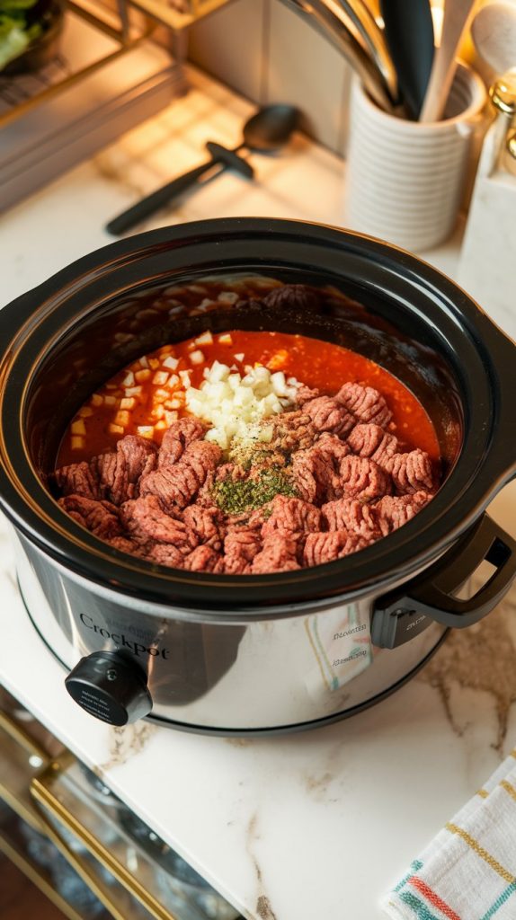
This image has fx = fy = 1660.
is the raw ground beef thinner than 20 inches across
yes
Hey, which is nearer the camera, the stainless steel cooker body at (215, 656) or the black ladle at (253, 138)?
the stainless steel cooker body
